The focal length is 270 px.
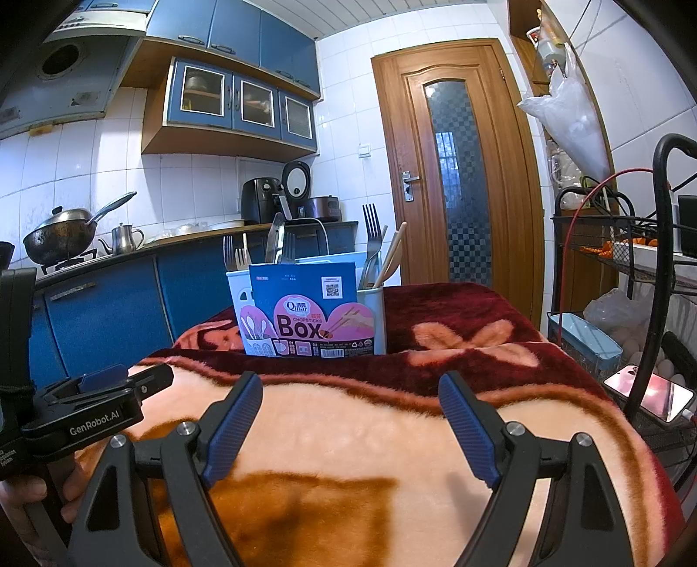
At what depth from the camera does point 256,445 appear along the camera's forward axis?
0.17 metres

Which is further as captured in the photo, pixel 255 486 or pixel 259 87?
pixel 259 87

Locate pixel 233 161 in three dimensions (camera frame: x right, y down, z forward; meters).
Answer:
(-0.706, -0.863, 1.356)

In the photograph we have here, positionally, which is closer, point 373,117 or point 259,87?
point 259,87

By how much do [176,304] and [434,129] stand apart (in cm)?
151.4

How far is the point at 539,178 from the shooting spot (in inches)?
41.22

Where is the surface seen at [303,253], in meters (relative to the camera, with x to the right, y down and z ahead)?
(-0.219, -0.234, 1.248)

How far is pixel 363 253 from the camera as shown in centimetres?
33.0

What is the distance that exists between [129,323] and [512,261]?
1.69 m

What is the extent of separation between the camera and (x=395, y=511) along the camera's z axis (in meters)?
0.11

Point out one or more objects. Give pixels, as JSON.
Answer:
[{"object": "black wire rack", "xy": [631, 261]}, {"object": "phone", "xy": [649, 392]}]

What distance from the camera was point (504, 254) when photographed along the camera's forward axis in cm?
127.2

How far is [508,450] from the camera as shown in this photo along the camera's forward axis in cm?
6.3

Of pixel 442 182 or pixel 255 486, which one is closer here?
pixel 255 486

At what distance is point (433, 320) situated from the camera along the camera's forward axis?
367 mm

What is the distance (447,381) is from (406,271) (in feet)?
4.93

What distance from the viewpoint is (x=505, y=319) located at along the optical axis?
331mm

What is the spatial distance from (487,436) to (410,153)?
62.43 inches
